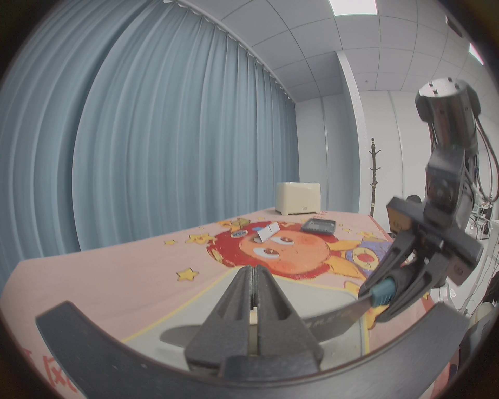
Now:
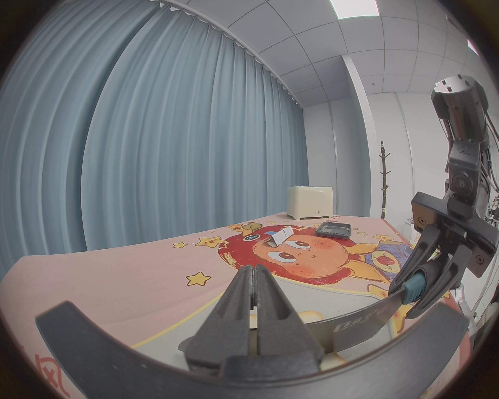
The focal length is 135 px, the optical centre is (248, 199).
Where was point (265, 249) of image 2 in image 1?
[251, 245]
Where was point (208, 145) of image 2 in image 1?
[198, 141]
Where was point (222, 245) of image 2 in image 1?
[211, 241]
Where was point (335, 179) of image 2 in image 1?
[325, 174]
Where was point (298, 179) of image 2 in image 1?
[288, 174]
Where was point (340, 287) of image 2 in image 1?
[318, 282]
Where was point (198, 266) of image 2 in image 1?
[187, 262]
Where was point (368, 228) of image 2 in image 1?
[353, 225]
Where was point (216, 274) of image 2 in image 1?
[204, 270]
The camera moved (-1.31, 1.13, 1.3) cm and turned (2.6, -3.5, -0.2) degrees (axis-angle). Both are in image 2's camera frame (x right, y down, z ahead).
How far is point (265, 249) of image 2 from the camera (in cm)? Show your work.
Match in image 1: (251, 245)
Lens distortion: small
Without the rotation = (251, 245) rotated by (-2.6, 3.5, 0.2) degrees = (259, 252)
Disparity in x = 259 − 265 = -6 px, too small to triangulate
Depth by eye ≈ 29.7 cm
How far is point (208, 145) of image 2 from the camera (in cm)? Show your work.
Match in image 1: (198, 141)
Lens distortion: too large to triangulate
Depth by eye ≈ 96.6 cm
